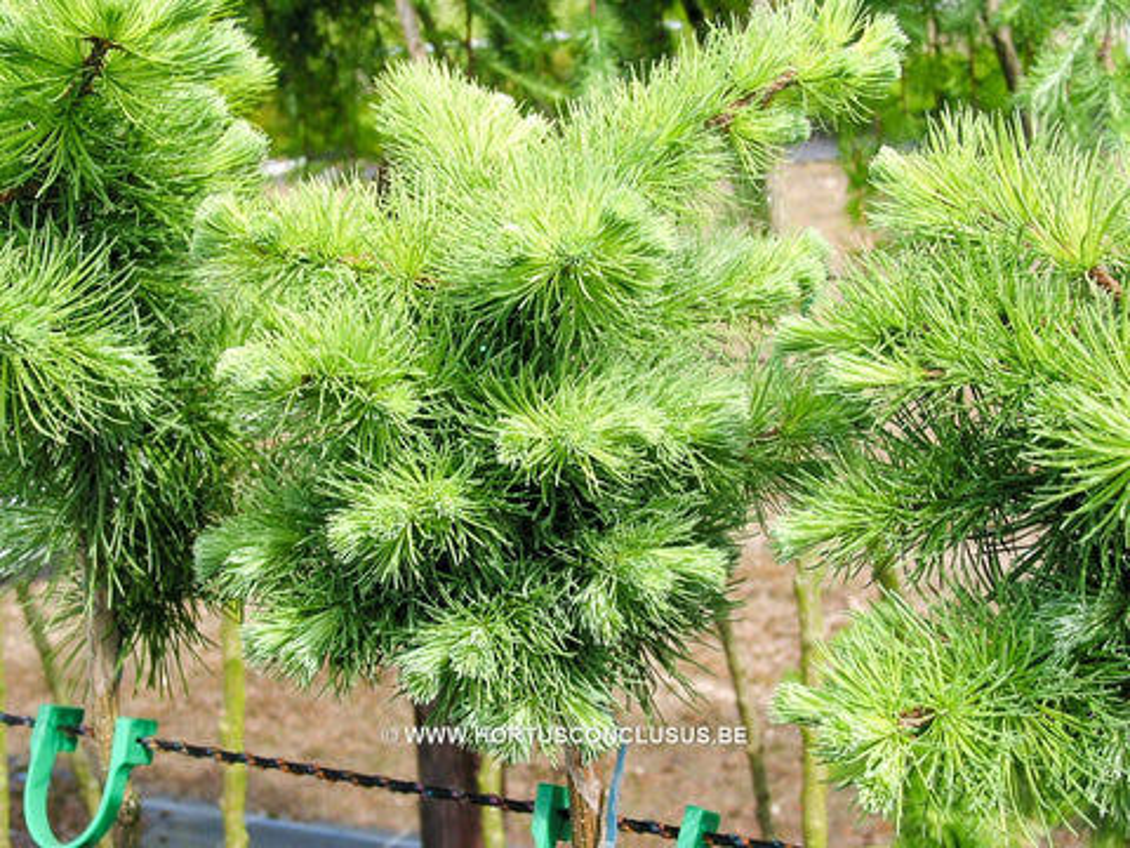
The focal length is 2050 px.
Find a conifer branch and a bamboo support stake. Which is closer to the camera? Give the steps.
Conifer branch: pixel (754, 100), depth ≈ 93.8 cm
Bamboo support stake: pixel (752, 729), depth ≈ 148.5 cm
Depths: 93.8 < 148.5
Closer: conifer branch
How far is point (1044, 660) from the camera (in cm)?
82.5
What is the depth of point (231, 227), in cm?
89.8
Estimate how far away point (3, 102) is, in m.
0.95
